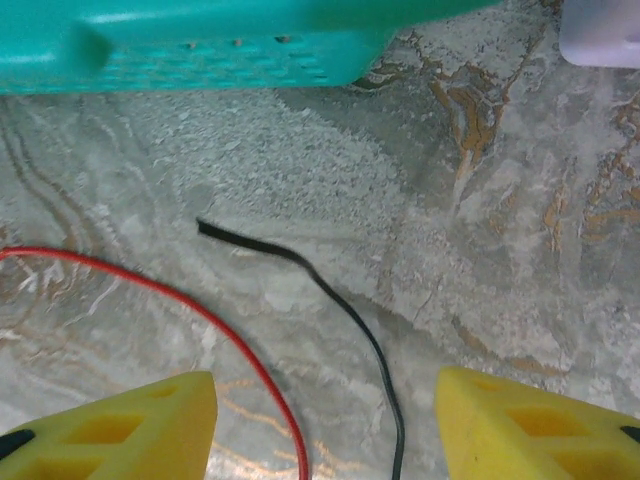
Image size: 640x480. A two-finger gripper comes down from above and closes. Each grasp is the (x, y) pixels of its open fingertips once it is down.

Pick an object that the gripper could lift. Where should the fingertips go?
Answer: [[321, 330], [379, 287]]

